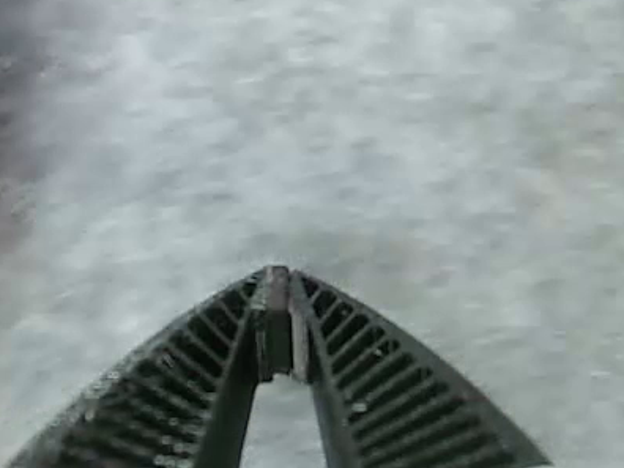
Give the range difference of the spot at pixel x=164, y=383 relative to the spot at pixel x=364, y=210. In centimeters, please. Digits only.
-5.2
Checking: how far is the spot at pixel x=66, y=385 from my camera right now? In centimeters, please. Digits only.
15.6
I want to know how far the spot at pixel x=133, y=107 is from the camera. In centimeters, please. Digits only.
15.3
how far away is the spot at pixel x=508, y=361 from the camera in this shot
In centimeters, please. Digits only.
15.8
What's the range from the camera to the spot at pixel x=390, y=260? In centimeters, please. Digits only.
15.7
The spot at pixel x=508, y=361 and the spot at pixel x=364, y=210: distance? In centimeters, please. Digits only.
4.6
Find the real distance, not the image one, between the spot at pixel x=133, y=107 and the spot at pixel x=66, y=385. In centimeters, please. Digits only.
6.1
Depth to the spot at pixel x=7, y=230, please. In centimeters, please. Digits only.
15.3
